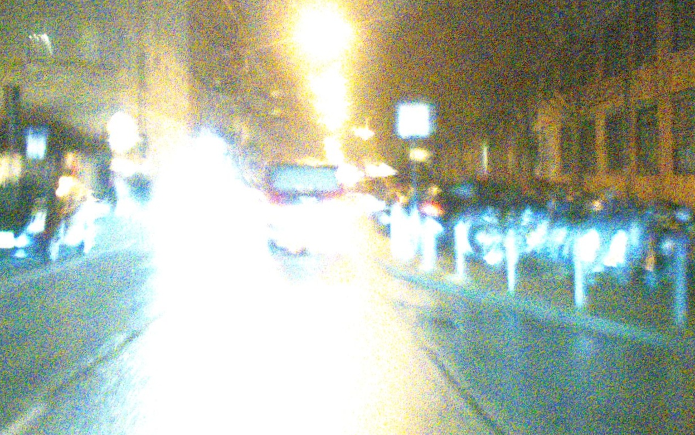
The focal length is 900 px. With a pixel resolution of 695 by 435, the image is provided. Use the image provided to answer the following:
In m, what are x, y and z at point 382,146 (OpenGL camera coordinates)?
(0.73, 1.40, -18.62)

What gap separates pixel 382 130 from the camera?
18678 millimetres

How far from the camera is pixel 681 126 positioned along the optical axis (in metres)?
28.9

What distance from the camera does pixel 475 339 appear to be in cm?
899

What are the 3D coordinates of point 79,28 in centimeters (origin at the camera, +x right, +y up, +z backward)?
(-985, 663, -3276)

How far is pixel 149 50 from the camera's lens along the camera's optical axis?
142 ft

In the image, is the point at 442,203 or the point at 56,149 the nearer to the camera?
the point at 442,203

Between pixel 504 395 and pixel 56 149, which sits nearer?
pixel 504 395

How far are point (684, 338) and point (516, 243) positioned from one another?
615 centimetres

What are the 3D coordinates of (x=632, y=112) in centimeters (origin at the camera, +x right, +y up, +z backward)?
(1053, 372, -3337)

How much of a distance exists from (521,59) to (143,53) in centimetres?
2167

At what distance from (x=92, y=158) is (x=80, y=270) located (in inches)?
795

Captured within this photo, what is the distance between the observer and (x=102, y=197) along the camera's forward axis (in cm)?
3434

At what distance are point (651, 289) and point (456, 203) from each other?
22.9 ft

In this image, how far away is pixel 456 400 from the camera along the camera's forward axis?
6602mm

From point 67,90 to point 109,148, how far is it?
2.76 metres

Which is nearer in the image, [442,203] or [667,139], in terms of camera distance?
[442,203]

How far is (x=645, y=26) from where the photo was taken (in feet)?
108

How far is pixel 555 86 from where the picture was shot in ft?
94.9

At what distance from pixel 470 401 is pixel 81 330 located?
171 inches

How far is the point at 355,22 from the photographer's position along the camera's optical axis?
1830 cm

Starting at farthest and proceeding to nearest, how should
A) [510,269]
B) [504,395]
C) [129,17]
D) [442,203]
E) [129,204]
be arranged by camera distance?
[129,17] > [129,204] > [442,203] > [510,269] > [504,395]

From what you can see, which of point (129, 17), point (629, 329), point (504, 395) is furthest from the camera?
point (129, 17)
